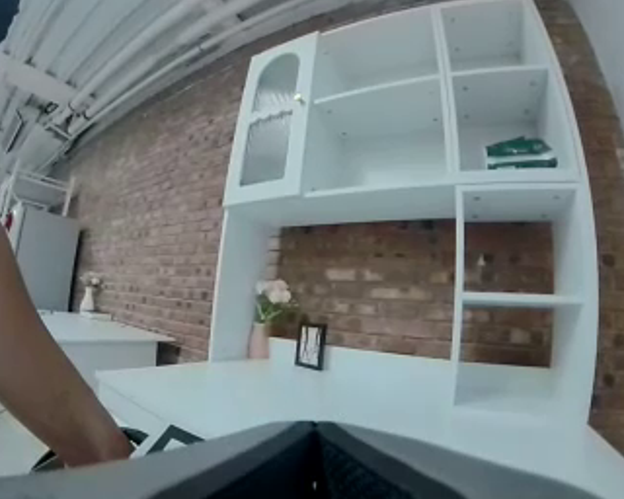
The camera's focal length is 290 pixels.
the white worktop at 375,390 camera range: 726 mm
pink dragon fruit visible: nope
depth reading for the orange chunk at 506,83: no orange chunk in view
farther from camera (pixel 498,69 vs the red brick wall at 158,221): the red brick wall at 158,221
